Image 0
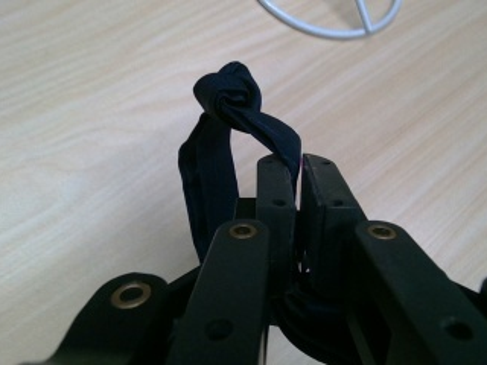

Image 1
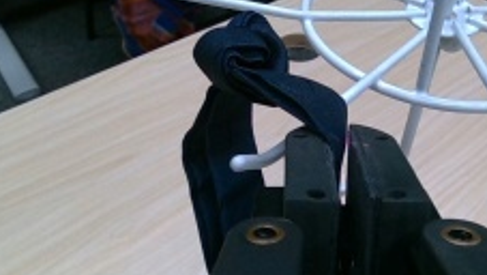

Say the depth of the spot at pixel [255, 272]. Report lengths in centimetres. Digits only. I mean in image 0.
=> 6.5
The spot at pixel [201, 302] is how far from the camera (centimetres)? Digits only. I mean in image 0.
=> 5.8
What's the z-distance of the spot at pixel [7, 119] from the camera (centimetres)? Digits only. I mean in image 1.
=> 43.2
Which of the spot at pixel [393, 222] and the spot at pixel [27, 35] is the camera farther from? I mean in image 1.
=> spot at pixel [27, 35]
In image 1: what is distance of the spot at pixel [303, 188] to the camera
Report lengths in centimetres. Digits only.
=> 8.9
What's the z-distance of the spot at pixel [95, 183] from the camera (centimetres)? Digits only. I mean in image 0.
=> 19.1
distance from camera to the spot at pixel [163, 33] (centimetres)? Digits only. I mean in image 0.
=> 22.7
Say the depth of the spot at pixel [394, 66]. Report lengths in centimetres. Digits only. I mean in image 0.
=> 24.6
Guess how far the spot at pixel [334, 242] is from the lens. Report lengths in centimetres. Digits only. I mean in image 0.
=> 8.4
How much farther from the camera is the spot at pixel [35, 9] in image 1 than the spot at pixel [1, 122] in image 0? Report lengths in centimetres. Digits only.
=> 161.6
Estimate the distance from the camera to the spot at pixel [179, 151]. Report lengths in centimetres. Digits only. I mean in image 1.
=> 39.6
